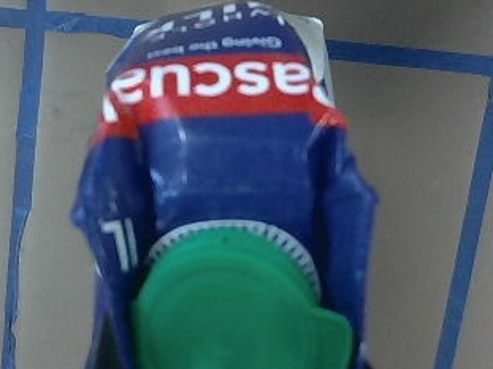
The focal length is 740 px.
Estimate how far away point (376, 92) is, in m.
0.376
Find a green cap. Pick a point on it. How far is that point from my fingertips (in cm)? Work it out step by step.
Where the fingertips would meet: pixel (219, 352), depth ≈ 16.0 cm
Green cap: pixel (241, 352), depth ≈ 11.7 cm
Ahead = object depth - fingertip depth = 11.7 - 16.0 = -4.3 cm
Right of the fingertips ≈ 0.0 cm
Down from the fingertips ≈ -1.6 cm
Straight-line distance = √(ahead² + right² + down²) = √((-4.3)² + 0.0² + (-1.6)²) = 4.6 cm
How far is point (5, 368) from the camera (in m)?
0.415
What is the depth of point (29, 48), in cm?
37.8
